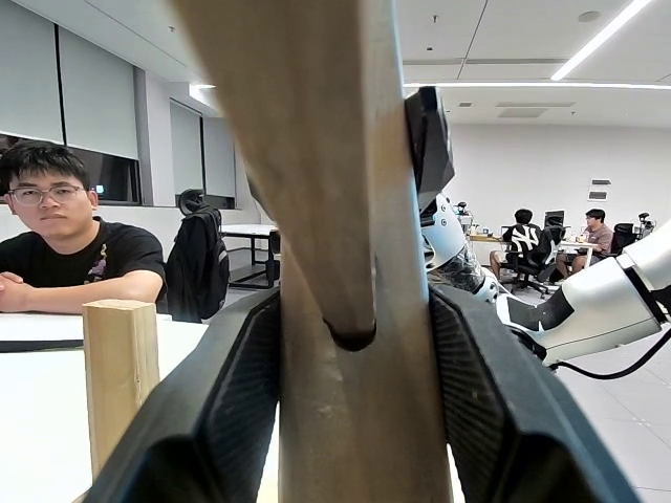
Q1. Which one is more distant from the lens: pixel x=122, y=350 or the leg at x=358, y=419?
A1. Pixel x=122, y=350

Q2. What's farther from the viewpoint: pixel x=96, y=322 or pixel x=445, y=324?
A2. Pixel x=96, y=322

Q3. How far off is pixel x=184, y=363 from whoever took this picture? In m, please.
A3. About 0.063m

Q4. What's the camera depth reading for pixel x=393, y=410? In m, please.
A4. About 0.075m

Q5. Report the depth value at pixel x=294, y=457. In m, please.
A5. About 0.078m

